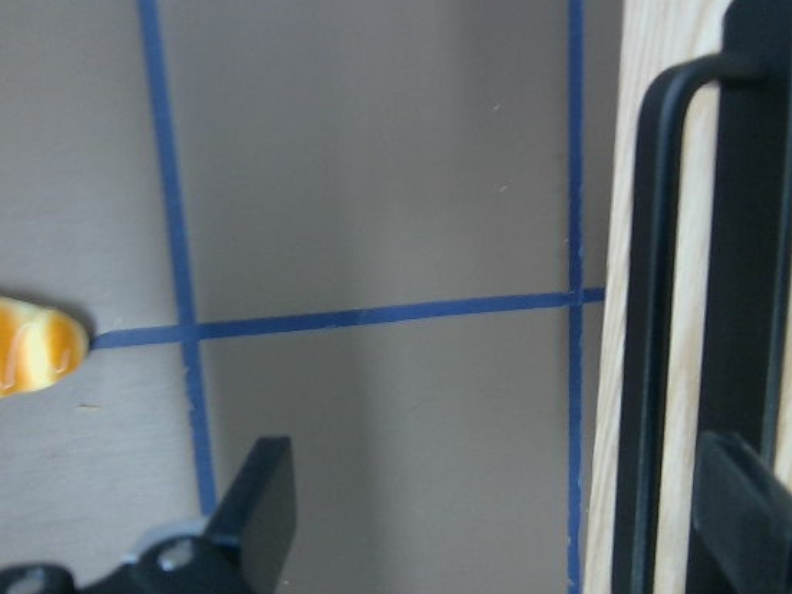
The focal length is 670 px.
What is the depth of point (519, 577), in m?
0.474
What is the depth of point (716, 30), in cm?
21.1
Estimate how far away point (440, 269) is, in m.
0.417
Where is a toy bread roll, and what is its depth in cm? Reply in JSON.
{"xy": [25, 344], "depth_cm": 34.1}
